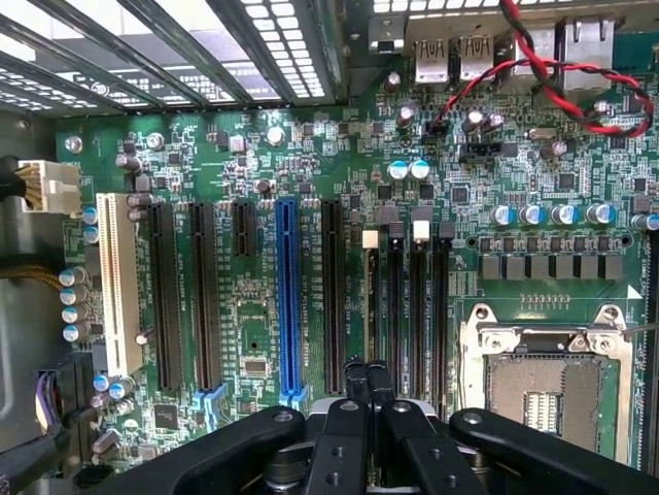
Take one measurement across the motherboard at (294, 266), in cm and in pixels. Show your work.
Physical span ≈ 27.0 cm
Endpoints: (69, 269), (652, 263)
Span in the image = √((652 - 69)² + (269 - 263)²) = 583 px
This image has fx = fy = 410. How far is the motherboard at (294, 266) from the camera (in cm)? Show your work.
Distance from the camera = focal length × physical span / span in the image = 410 × 27.0 / 583 = 19.0 cm
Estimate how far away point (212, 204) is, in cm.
19.1
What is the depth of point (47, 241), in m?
0.196
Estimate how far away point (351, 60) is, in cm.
16.8
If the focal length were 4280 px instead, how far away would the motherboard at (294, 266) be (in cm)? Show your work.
Distance from the camera = focal length × physical span / span in the image = 4280 × 27.0 / 583 = 198.2 cm
